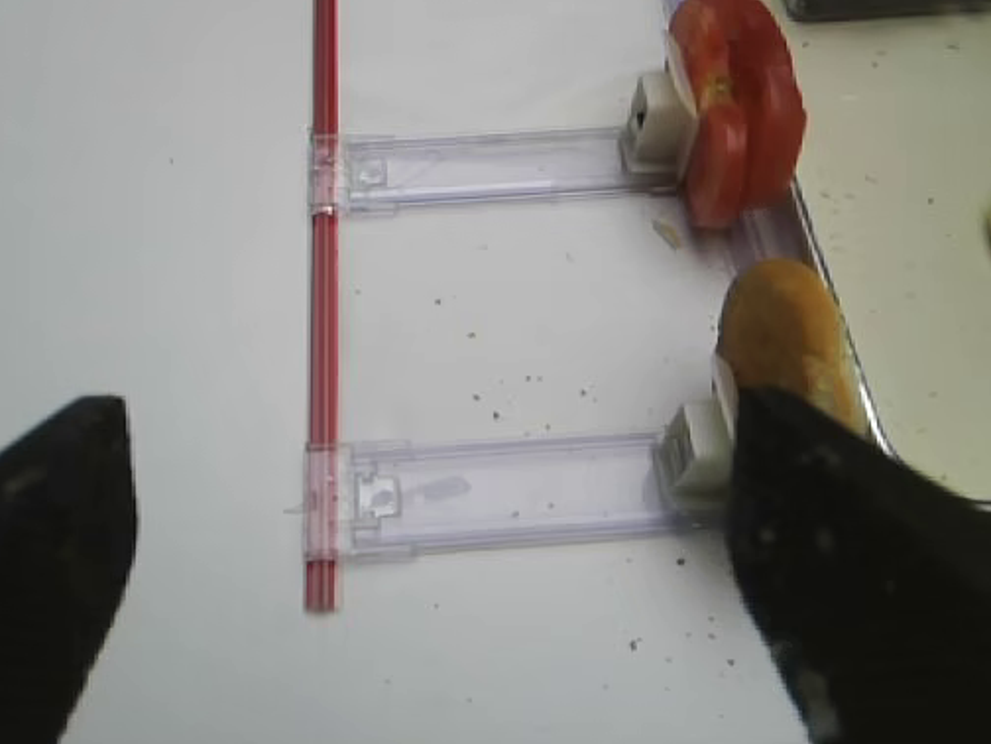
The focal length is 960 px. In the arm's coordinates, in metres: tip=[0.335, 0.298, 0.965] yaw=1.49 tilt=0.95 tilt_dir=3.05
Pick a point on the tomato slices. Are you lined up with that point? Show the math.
Tomato slices: at (738, 109)
Where the gripper would land if lowered vertically: (420, 703)
Gap right in the picture ≈ 0.112 m
Gap up in the picture ≈ 0.180 m
Picture right, in the arm's axes = (cos(yaw), sin(yaw)) = (cos(1.49), sin(1.49)) = (0.081, 0.997)
Picture up, in the arm's axes = (-sin(yaw), cos(yaw)) = (-0.997, 0.081)
Move = gap right × picture right + gap up × picture up = 0.112 × (0.081, 0.997) + 0.180 × (-0.997, 0.081) = (-0.170, 0.126) m
Target = tip + move = (0.335, 0.298) + (-0.170, 0.126) = (0.165, 0.424) m
Distance to move = √((-0.170)² + 0.126²) = 0.212 m
Lined up (within 0.02 m)? 0.212 ≥ 0.02, so no
